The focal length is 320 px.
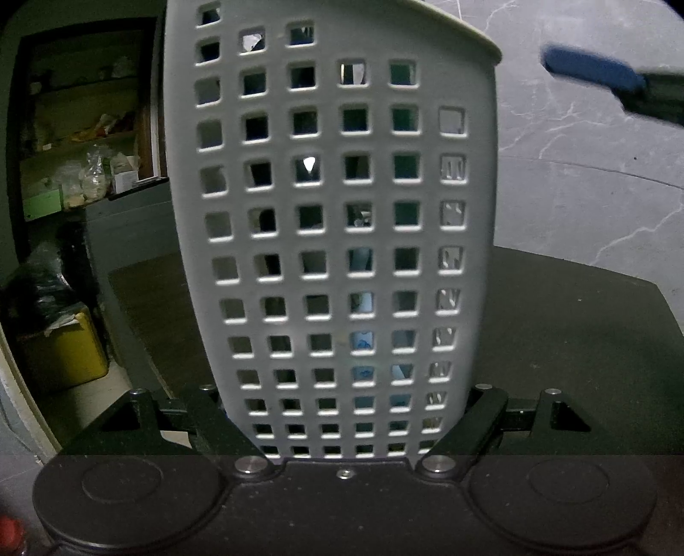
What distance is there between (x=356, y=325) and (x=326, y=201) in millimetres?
28

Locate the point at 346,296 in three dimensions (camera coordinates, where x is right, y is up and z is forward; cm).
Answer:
(0.1, -0.1, 7.0)

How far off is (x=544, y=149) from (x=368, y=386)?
448 mm

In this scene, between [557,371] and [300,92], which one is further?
[557,371]

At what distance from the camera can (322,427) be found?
85 millimetres

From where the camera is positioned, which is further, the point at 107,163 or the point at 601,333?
the point at 107,163

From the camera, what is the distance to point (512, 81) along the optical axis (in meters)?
0.340

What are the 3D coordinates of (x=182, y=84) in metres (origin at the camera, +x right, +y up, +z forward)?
(-0.034, 0.045, 0.051)

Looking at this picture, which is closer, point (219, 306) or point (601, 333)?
point (219, 306)

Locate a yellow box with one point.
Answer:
[63,347]

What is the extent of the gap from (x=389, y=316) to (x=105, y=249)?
1.119 m

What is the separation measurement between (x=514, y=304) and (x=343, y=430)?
0.758 ft

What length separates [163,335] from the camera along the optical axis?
8.95 inches

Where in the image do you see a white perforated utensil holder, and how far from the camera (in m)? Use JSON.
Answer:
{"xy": [333, 214], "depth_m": 0.063}

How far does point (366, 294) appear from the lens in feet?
0.235

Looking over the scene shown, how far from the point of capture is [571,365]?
0.164 meters

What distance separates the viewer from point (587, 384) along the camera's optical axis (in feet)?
0.475

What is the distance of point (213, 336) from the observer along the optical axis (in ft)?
0.241

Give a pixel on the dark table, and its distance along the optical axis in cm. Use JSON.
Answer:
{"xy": [556, 342], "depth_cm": 19.1}

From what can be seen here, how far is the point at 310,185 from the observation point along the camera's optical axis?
0.200ft
